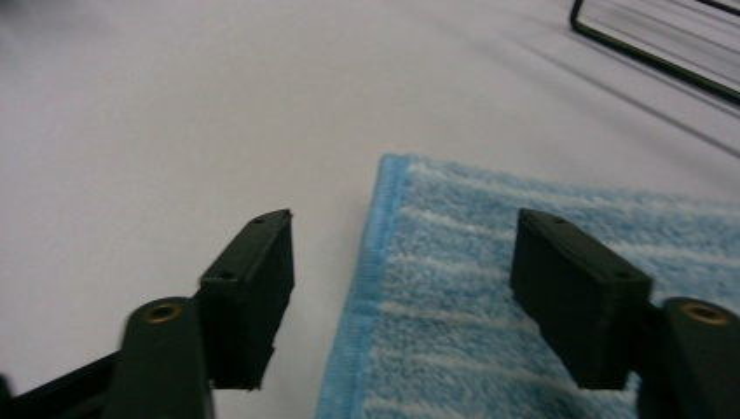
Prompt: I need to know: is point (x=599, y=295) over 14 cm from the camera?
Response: No

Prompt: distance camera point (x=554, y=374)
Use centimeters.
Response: It's 9.3 cm away.

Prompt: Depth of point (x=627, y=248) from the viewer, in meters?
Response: Estimated at 0.129 m.

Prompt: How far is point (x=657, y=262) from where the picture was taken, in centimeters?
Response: Estimated at 13.0 cm.

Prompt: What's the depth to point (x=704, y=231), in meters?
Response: That's 0.133 m.

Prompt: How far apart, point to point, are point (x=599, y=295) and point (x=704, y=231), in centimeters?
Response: It comes to 10.2 cm.

